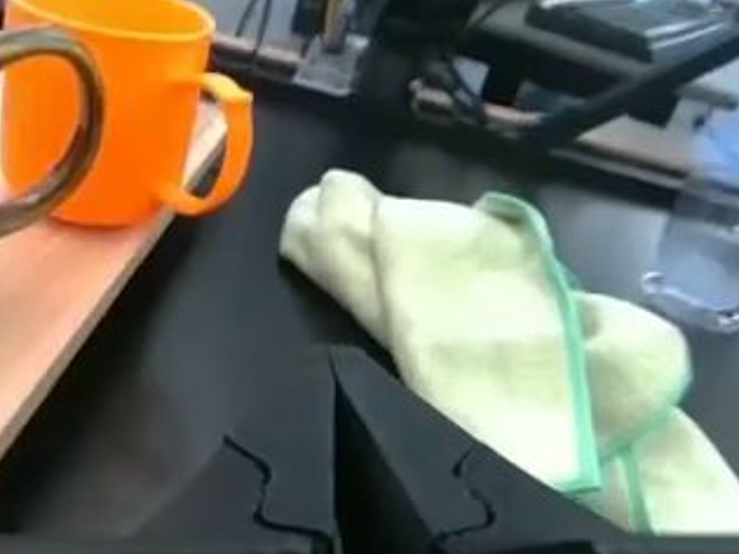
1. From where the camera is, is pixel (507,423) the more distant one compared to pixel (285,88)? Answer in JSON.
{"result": false}
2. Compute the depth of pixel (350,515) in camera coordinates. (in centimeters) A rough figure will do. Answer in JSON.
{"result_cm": 9}
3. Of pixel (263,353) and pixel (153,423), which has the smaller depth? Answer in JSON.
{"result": "pixel (153,423)"}
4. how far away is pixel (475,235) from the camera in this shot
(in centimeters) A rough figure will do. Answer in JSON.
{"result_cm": 40}
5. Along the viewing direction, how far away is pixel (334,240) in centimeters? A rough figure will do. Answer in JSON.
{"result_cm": 41}
